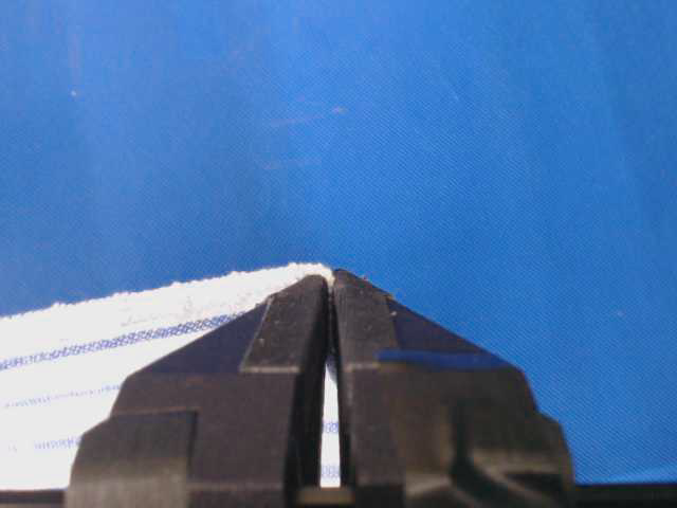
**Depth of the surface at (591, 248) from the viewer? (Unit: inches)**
Looks like 10.9 inches.

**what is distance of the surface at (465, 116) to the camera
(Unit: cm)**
Somewhere near 27.9 centimetres.

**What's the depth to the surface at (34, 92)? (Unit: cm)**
Close to 25.3 centimetres.

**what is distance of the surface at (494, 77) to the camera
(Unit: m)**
It's 0.285 metres away.

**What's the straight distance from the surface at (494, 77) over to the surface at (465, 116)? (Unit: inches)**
About 0.9 inches.

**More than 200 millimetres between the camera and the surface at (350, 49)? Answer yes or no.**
Yes.

